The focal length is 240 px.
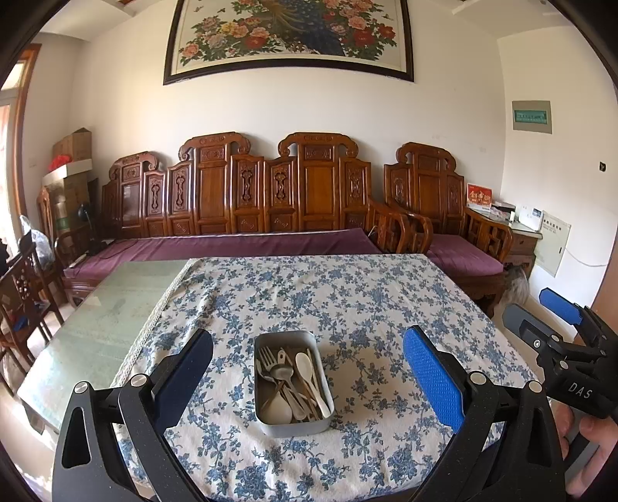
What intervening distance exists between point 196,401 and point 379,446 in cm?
33.5

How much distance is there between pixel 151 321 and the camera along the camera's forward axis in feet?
1.778

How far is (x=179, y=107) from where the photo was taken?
1231mm

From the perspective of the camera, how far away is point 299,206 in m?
1.500

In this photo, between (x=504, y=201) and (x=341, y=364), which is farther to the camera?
(x=504, y=201)

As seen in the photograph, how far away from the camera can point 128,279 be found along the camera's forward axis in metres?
0.722

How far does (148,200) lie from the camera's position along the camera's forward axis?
4.638ft

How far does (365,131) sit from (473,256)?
107.4cm

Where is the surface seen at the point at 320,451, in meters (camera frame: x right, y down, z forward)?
(0.019, 0.298, 0.289)

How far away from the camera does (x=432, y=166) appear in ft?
4.825

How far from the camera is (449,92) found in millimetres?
1253

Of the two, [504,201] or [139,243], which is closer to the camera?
[139,243]

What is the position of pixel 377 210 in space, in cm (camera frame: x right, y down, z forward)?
(40.1, -30.4, 131.9)

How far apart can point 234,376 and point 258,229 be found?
47.00 inches

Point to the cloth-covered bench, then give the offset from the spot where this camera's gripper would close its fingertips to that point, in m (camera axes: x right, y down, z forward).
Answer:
(257, 245), offset (-0.286, -0.133, 1.183)

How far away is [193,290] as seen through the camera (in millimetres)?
686

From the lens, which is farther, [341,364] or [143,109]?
[143,109]

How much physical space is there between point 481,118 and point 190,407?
2.457 m
